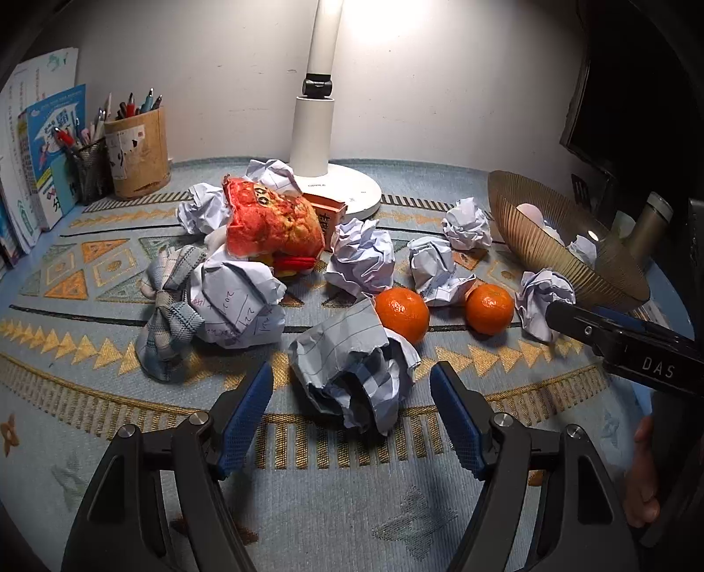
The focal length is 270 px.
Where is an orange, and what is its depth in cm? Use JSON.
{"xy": [401, 310], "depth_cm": 15.5}
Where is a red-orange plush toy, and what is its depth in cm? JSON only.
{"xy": [269, 223], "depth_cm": 14.4}
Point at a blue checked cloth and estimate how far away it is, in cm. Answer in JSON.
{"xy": [167, 334], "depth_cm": 12.0}
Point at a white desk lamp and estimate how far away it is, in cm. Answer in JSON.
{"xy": [341, 183], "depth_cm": 30.5}
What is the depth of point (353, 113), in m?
0.323
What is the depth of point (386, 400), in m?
0.107
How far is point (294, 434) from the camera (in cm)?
12.4
